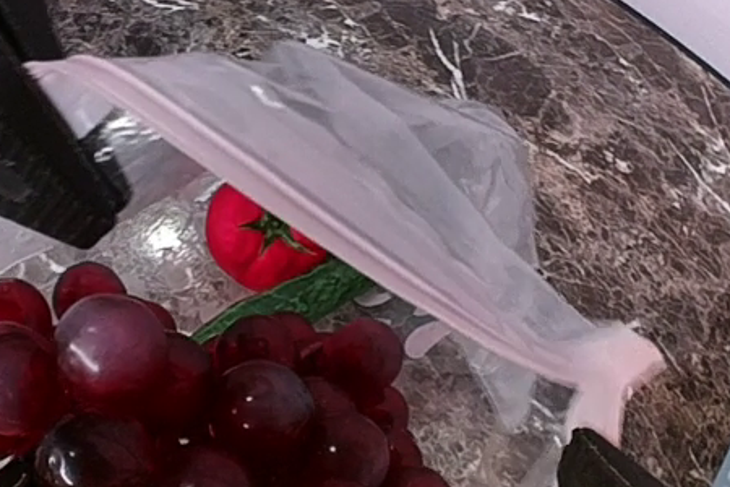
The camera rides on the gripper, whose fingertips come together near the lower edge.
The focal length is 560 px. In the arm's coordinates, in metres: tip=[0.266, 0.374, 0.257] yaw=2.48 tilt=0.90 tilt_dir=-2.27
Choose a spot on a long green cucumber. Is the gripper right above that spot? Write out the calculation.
Long green cucumber: at (315, 294)
Where the gripper would land: (326, 468)
Offset right in the picture: about 0.001 m
Offset up in the picture: about 0.086 m
Picture right, in the arm's axes = (cos(yaw), sin(yaw)) = (cos(2.48), sin(2.48)) = (-0.789, 0.614)
Picture up, in the arm's axes = (-sin(yaw), cos(yaw)) = (-0.614, -0.789)
Move = offset right * picture right + offset up * picture up = 0.001 * (-0.789, 0.614) + 0.086 * (-0.614, -0.789) = (-0.054, -0.067) m
New position = tip + move = (0.266, 0.374) + (-0.054, -0.067) = (0.212, 0.307) m
Length of the move = sqrt((-0.054)^2 + (-0.067)^2) = 0.086 m
Lined up (within 0.02 m)? 0.086 >= 0.02, so no
